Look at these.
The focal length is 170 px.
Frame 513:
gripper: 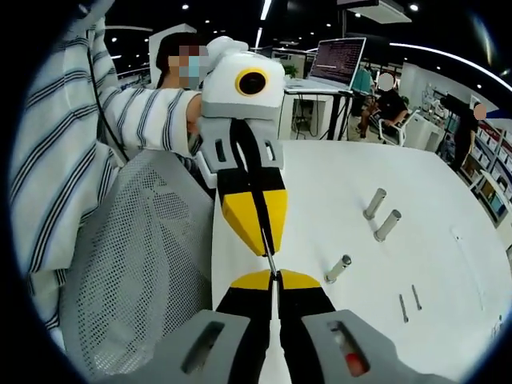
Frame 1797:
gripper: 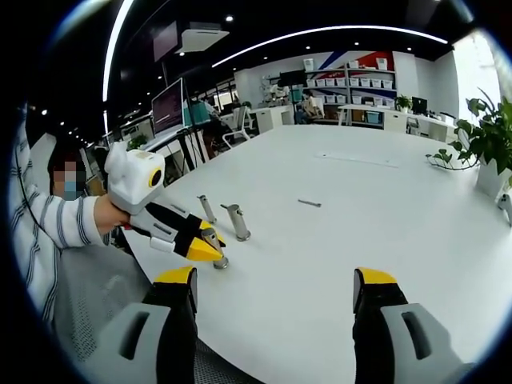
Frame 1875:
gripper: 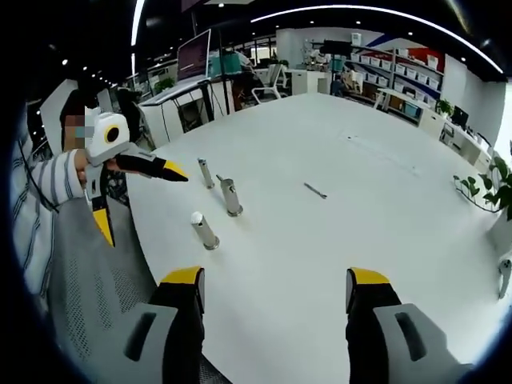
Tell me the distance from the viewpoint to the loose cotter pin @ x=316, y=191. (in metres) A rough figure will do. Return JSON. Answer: {"estimate_m": 0.31}
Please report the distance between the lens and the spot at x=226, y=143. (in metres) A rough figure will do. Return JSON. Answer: {"estimate_m": 0.46}
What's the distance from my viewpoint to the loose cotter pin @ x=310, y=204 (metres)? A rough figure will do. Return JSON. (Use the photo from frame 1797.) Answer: {"estimate_m": 0.34}
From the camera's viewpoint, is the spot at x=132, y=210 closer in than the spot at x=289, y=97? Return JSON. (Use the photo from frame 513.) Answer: {"estimate": true}
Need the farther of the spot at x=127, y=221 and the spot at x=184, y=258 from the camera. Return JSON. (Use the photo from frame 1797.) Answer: {"estimate": "spot at x=184, y=258"}
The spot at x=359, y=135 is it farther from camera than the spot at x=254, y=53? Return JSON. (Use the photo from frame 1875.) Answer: {"estimate": false}
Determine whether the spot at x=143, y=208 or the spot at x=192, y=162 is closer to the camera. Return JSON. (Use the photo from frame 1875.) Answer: {"estimate": "spot at x=143, y=208"}
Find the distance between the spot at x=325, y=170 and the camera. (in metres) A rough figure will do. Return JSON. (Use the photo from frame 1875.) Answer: {"estimate_m": 0.35}
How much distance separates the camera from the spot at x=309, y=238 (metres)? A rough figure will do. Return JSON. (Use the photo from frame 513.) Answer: {"estimate_m": 0.26}
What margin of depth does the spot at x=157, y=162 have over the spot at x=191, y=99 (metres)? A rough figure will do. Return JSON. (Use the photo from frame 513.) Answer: {"estimate_m": 0.04}
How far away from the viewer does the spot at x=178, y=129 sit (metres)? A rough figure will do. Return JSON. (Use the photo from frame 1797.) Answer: {"estimate_m": 0.67}
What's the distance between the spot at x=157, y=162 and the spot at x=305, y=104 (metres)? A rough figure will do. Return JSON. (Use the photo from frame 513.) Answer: {"estimate_m": 2.45}
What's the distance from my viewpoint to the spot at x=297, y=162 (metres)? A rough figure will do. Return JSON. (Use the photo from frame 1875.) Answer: {"estimate_m": 0.37}
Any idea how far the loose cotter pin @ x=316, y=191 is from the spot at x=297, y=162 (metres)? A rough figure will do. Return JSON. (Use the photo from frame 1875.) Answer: {"estimate_m": 0.10}
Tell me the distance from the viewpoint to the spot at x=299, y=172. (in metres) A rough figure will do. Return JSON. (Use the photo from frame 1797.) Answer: {"estimate_m": 0.48}
